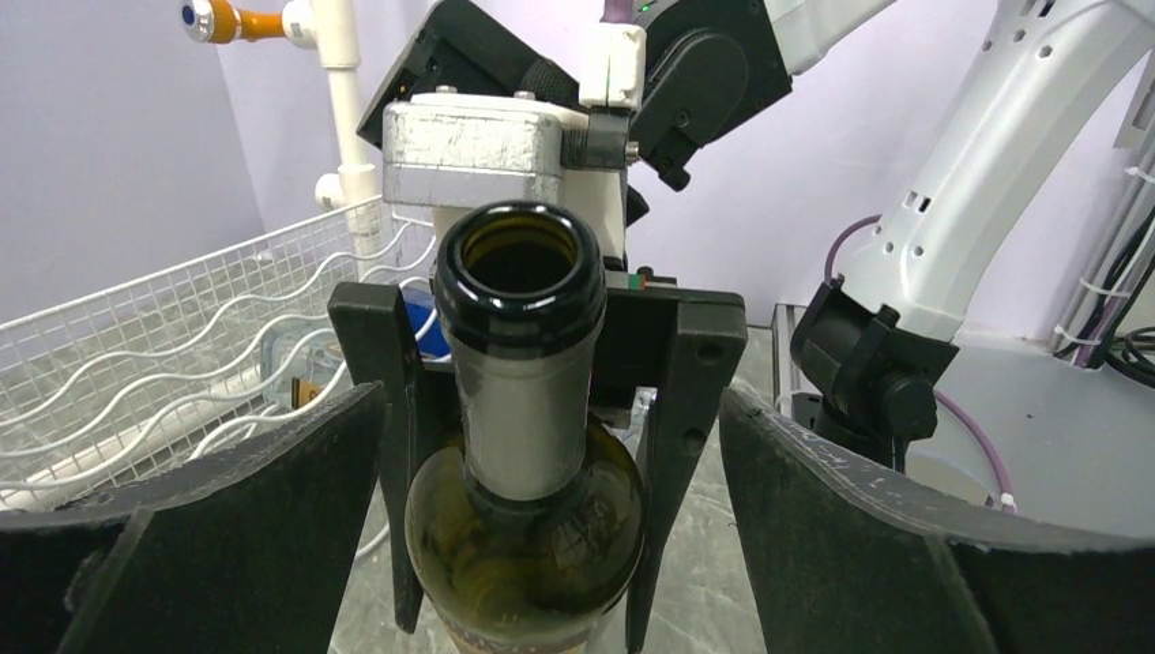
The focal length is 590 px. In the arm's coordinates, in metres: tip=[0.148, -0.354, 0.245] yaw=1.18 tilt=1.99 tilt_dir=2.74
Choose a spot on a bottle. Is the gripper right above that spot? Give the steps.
Bottle: pixel (523, 510)
Going straight down, the gripper lands: below the picture
Error right in the picture ≈ -0.008 m
Error up in the picture ≈ -0.012 m (as if seen from straight overhead; perspective puts the point's pixel above the landing spot)
Picture right, in the arm's axes = (cos(yaw), sin(yaw)) = (cos(1.18), sin(1.18)) = (0.381, 0.925)
Picture up, in the arm's axes = (-sin(yaw), cos(yaw)) = (-0.925, 0.381)
Move = error right × picture right + error up × picture up = -0.008 × (0.381, 0.925) + (-0.012) × (-0.925, 0.381) = (0.008, -0.012) m
New position = tip + move = (0.148, -0.354) + (0.008, -0.012) = (0.156, -0.366) m
Distance to move = √(0.008² + (-0.012)²) = 0.014 m
Lined up (within 0.02 m)? 0.014 < 0.02, so yes
